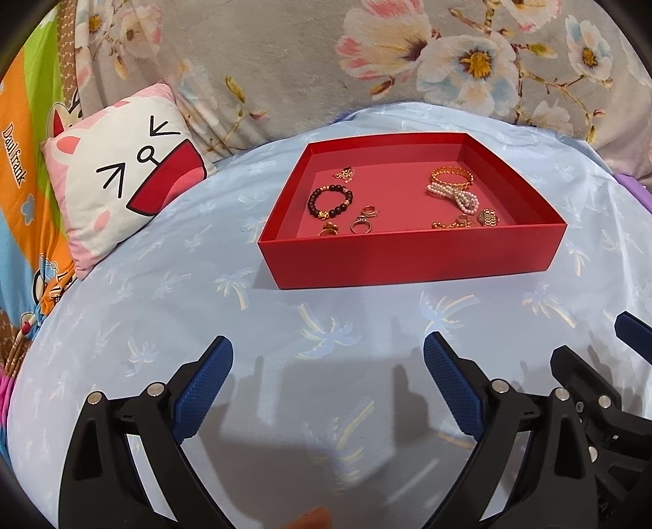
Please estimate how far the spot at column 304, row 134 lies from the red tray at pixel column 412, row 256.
39.6 cm
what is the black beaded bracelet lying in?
it's lying in the red tray.
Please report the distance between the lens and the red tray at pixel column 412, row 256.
16.1 cm
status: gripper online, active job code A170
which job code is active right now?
A170
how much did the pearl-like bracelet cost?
can't tell from the photo
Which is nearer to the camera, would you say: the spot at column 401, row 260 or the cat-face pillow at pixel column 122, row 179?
the spot at column 401, row 260
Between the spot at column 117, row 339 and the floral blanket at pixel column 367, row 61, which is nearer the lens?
the spot at column 117, row 339
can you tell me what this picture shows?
a red tray holding some jewellery sits on light blue bedding, with a cartoon-face pillow to the left and black gripper jaws with blue pads in front.
